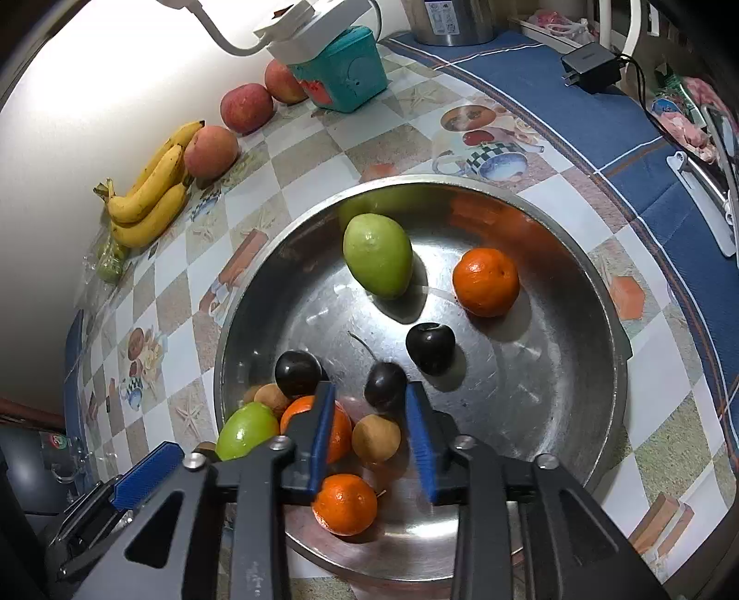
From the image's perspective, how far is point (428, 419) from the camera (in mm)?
88

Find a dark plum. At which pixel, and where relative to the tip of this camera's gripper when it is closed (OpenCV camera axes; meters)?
[386, 383], offset (0.008, -0.003, 0.010)

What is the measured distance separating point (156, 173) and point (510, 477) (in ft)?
1.44

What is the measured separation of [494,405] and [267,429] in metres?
0.12

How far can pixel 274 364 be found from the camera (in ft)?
0.61

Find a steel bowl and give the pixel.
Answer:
(614, 333)

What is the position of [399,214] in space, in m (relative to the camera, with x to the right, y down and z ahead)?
(0.020, -0.065, 0.171)

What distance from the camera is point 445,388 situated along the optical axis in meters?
0.15

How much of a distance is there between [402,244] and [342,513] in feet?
0.48

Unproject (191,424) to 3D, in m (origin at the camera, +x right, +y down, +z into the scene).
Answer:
(-0.159, 0.097, 0.207)

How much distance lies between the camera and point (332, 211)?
17.3cm

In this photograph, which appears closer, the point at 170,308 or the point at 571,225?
the point at 571,225

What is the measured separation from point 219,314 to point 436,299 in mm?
181

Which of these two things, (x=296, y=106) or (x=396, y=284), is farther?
(x=296, y=106)

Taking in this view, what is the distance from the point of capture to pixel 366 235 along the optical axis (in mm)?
151

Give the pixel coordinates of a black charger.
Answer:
[589,69]

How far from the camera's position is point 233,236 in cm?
24.3

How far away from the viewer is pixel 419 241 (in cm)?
17.6

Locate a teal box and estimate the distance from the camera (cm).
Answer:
(344,79), 20.4 cm

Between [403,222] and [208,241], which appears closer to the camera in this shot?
[403,222]

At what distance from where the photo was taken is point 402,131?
0.696 feet
